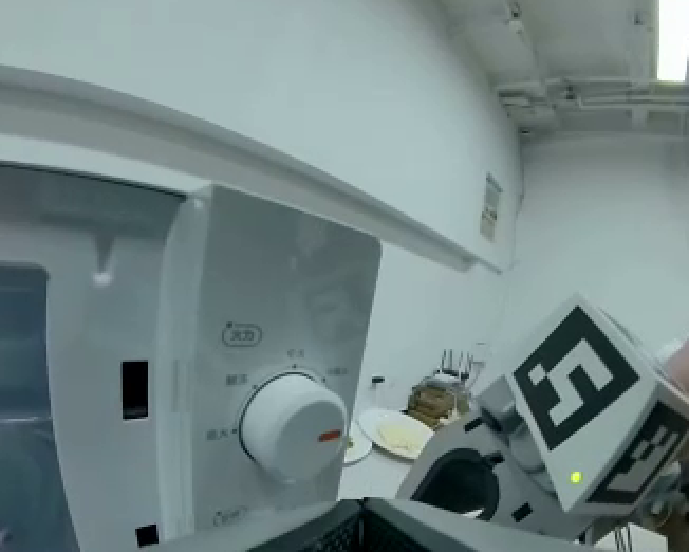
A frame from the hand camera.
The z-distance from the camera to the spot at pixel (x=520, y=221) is 329 centimetres.
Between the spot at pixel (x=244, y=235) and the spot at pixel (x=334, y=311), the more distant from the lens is the spot at pixel (x=334, y=311).
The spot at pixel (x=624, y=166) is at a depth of 260 centimetres.
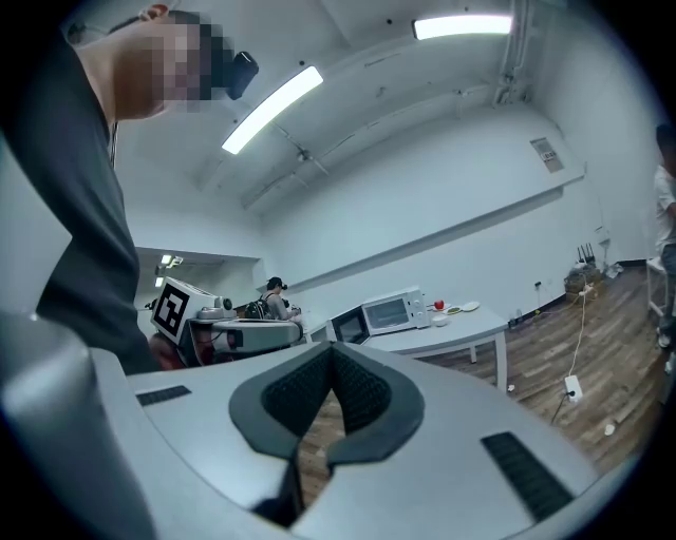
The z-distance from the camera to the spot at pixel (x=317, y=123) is 168 centimetres.
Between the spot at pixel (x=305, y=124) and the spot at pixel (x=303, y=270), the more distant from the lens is the spot at pixel (x=303, y=270).
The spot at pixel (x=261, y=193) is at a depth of 252 centimetres.
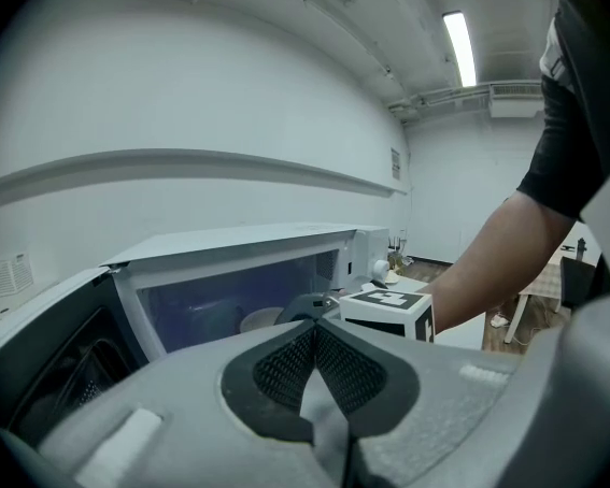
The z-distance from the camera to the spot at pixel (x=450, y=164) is 229 centimetres.
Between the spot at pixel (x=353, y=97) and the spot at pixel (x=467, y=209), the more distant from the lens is the spot at pixel (x=467, y=209).
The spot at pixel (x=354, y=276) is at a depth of 30 centimetres.
